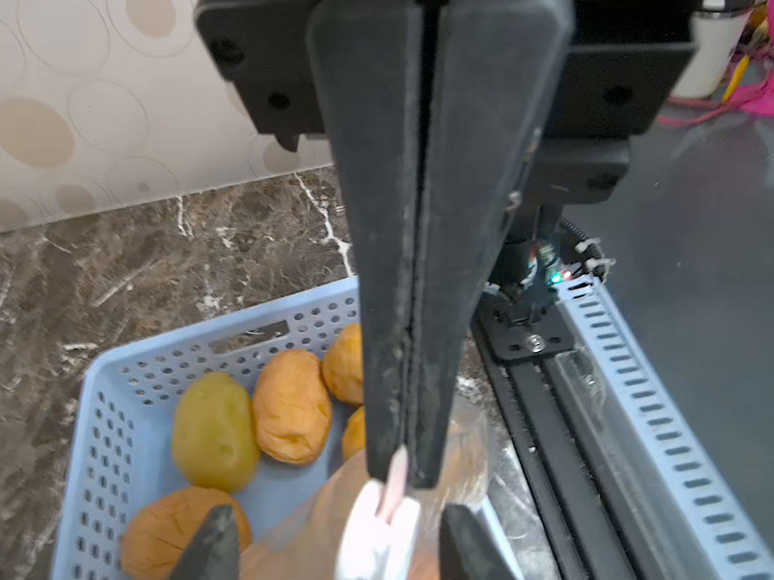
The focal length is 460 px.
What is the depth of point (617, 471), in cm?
33.7
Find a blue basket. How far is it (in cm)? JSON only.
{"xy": [112, 425], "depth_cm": 37.0}
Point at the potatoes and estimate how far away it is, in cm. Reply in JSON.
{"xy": [292, 406], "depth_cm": 35.5}
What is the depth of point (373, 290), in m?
0.083
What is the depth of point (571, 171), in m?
0.118
